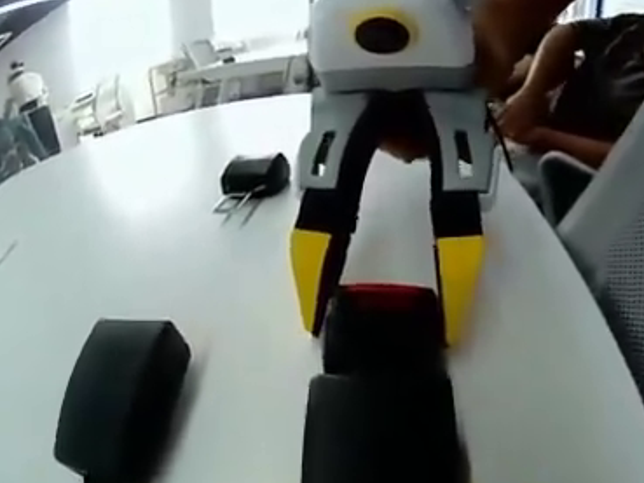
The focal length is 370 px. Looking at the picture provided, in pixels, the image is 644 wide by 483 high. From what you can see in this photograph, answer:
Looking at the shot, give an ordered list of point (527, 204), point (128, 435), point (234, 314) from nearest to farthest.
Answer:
1. point (128, 435)
2. point (234, 314)
3. point (527, 204)

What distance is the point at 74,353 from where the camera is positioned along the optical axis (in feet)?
0.605

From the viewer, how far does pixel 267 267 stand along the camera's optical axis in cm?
22.5

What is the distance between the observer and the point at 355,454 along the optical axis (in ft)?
0.301

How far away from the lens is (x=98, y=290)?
23.2 centimetres

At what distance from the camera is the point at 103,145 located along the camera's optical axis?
2.064ft

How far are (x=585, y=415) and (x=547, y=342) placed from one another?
0.045m

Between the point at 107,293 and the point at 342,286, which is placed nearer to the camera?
the point at 342,286

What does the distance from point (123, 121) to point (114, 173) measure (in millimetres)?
4304

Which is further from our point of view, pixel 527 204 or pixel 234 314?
pixel 527 204

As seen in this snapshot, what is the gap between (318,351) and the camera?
0.550 ft

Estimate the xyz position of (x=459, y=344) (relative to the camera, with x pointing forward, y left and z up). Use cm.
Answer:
(16.3, -6.6, -4.8)

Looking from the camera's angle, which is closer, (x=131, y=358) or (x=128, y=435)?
(x=128, y=435)

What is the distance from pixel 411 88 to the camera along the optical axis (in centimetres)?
17.6

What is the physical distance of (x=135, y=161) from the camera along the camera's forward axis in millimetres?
470

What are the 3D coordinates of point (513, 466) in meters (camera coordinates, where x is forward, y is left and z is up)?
(0.109, -0.074, -0.084)

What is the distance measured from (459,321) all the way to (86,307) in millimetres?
235

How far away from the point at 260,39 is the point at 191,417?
14.928 feet

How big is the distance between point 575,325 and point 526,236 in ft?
0.284

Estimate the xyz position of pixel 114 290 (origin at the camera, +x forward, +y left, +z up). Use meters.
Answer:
(0.229, 0.146, -0.025)

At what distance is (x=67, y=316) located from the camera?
0.214 meters

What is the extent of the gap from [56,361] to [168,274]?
9.6 cm

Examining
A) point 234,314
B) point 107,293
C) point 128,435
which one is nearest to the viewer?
point 128,435
